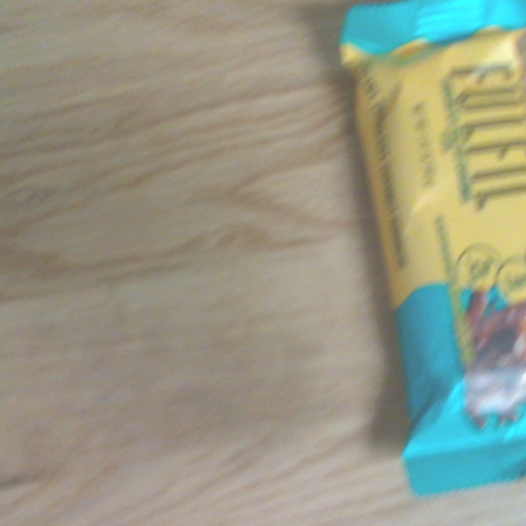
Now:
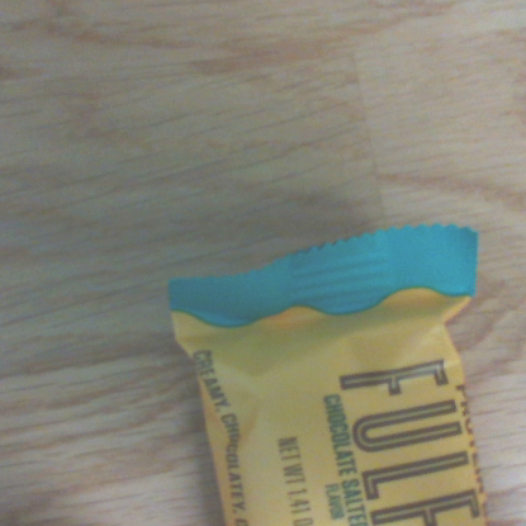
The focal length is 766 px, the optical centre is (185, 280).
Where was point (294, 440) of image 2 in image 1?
[420, 107]
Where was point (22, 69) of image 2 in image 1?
out of view
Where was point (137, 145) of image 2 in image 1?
out of view
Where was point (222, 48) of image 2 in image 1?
out of view
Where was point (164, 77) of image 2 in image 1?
out of view
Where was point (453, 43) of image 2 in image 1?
out of view
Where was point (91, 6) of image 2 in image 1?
out of view
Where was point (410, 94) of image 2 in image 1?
out of view
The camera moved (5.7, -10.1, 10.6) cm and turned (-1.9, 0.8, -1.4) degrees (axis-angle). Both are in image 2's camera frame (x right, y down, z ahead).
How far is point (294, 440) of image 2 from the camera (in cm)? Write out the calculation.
In image 1: (420, 107)
Lens distortion: small
Corrected for the turn = (420, 107) rotated by (1.9, -0.8, 1.4) degrees = (415, 87)
Shift in y = 87 - 440 = -353 px
Pixels from centre = 87 - 280 = -193 px
Depth = (focal length × move down - pixels from centre × move ahead) / shift = (766 × (-10.1) - (-193) × 10.6) / (-353) = (-7736.6 - (-2045.8)) / (-353) = -5690.8 / (-353) = 16.1 cm
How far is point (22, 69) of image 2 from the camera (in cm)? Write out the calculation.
In image 1: out of view, so can't triangulate
Estimated depth ≈ 18.9 cm
